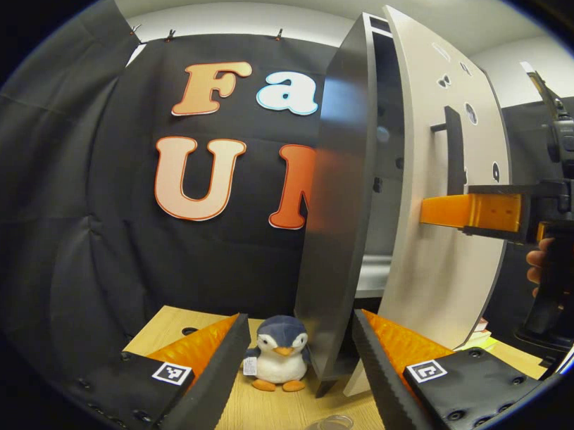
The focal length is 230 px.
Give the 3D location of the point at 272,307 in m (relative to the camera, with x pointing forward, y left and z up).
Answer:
(0.725, 0.052, -0.368)

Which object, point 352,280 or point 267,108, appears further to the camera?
point 267,108

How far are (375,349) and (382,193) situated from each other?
574 mm

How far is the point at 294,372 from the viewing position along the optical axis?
14.25 inches

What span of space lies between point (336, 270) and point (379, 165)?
42.0cm

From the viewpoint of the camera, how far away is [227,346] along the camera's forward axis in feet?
0.326

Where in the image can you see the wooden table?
(264, 423)

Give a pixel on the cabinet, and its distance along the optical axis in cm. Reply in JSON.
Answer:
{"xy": [341, 191], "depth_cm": 36.3}

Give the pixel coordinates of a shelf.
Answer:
(372, 274)

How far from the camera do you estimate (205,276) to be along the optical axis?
70.4 cm

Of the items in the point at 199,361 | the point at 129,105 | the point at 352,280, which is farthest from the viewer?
the point at 129,105

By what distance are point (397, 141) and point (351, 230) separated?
19.25 inches

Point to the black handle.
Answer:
(453,147)

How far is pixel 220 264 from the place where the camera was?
2.316ft

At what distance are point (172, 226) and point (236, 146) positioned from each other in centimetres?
37.4

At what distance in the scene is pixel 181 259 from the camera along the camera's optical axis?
0.698 meters

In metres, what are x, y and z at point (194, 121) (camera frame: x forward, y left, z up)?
(0.696, 0.334, 0.379)

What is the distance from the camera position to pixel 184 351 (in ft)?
0.285

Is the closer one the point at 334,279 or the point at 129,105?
the point at 334,279

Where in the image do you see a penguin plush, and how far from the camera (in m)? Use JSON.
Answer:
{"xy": [280, 353], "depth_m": 0.335}

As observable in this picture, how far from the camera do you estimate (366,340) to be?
0.348 feet

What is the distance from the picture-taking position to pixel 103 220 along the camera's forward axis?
61.2 cm
